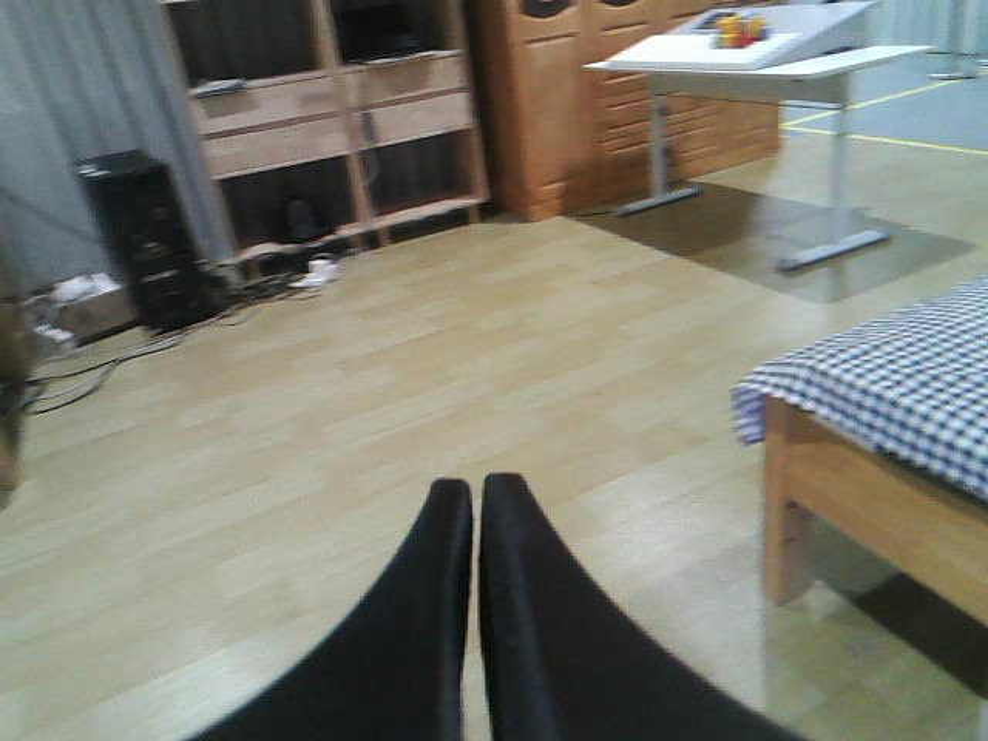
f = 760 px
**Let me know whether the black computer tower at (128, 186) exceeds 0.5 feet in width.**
yep

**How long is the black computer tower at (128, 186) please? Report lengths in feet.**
2.3 feet

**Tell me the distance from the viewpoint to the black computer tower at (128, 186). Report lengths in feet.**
8.6 feet

